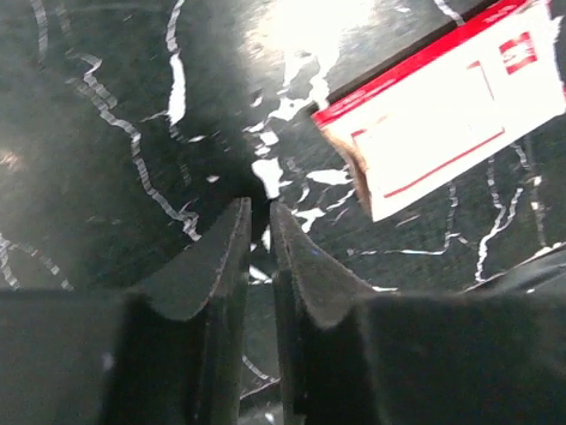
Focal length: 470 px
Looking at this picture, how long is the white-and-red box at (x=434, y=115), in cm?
Approximately 6.7 cm.
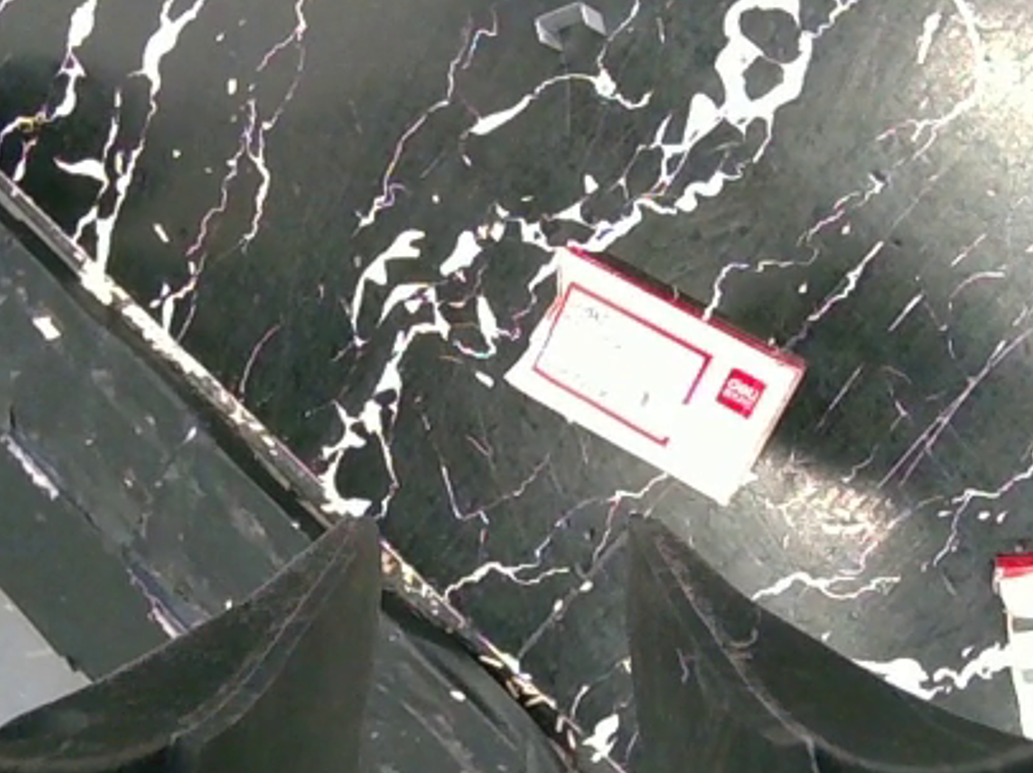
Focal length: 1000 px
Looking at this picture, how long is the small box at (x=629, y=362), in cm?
Approximately 6.5 cm.
